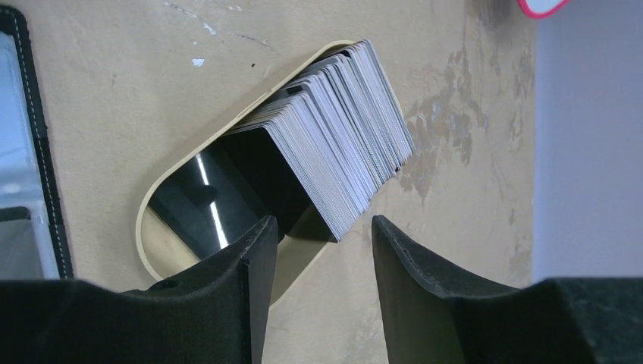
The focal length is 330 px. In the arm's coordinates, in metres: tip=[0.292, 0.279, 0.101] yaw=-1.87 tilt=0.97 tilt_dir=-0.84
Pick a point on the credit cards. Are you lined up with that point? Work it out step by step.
Credit cards: pixel (342, 129)
Where the gripper would land if lowered vertically: (245, 199)
Error right in the image ≈ 0.037 m
Error up in the image ≈ 0.045 m
Image right, in the arm's axes = (cos(yaw), sin(yaw)) = (cos(-1.87), sin(-1.87)) = (-0.295, -0.956)
Image up, in the arm's axes = (-sin(yaw), cos(yaw)) = (0.956, -0.295)
Move = error right × image right + error up × image up = 0.037 × (-0.295, -0.956) + 0.045 × (0.956, -0.295) = (0.032, -0.049) m
New position = tip + move = (0.292, 0.279) + (0.032, -0.049) = (0.324, 0.230) m
Distance to move = √(0.032² + (-0.049)²) = 0.059 m
Lined up (within 0.02 m)? 0.059 ≥ 0.02, so no
